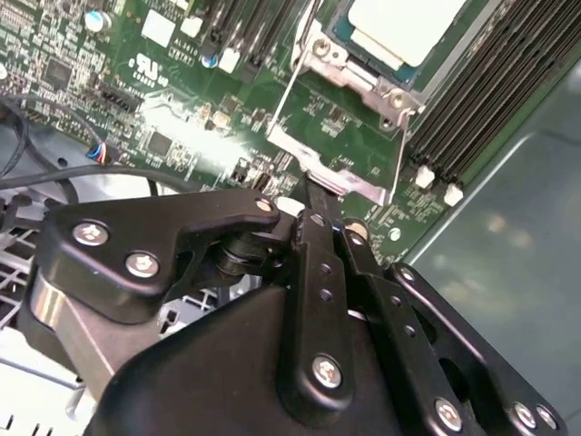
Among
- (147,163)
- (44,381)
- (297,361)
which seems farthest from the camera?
(147,163)

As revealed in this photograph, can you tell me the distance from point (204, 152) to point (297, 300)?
146 millimetres

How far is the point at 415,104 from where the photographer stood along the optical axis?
18.8 centimetres

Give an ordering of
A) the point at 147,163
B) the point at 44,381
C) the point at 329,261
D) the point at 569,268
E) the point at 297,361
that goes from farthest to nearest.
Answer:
the point at 569,268 → the point at 147,163 → the point at 44,381 → the point at 329,261 → the point at 297,361

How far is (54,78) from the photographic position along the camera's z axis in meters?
0.185

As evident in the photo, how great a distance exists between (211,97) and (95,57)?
6.0 cm

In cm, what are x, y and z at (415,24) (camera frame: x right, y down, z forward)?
(5.9, -9.0, 16.7)

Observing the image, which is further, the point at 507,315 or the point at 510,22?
the point at 507,315

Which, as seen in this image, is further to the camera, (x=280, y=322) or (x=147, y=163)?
(x=147, y=163)

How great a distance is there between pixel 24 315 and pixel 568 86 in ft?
0.799

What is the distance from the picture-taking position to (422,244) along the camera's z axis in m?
0.226

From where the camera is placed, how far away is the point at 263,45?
0.580ft

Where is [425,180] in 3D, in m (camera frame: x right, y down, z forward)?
(0.073, -0.019, 0.191)

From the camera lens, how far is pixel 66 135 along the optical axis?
0.199 m

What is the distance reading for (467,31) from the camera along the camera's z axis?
0.174 meters

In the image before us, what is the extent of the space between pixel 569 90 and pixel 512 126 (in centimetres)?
2.9

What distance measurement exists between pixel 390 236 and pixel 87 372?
0.192 metres

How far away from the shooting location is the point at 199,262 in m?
0.100

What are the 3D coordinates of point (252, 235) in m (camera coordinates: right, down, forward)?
(-0.011, 0.006, 0.110)

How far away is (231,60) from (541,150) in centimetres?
16.0

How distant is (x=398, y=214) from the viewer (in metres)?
0.222

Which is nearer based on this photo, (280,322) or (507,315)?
(280,322)

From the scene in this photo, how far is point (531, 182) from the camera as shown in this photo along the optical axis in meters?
0.192
